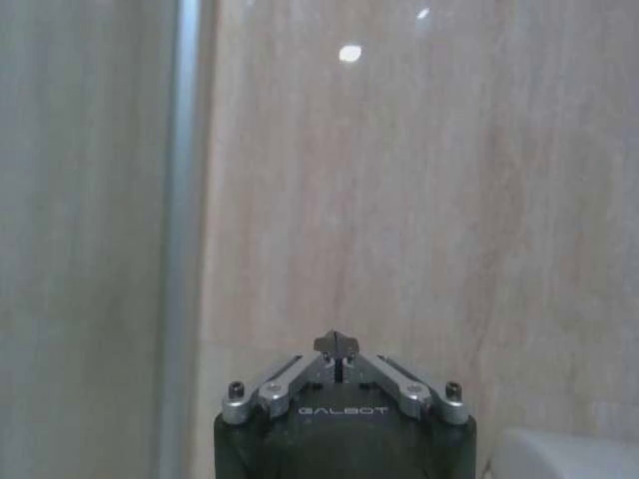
nearest to cam (the surface at <497, 37>|the surface at <346, 398>): surface at <346, 398>
viewer distance to the surface at <319, 47> (mm): 435
Euclidean the surface at <480, 232>–the surface at <319, 47> (mm): 280
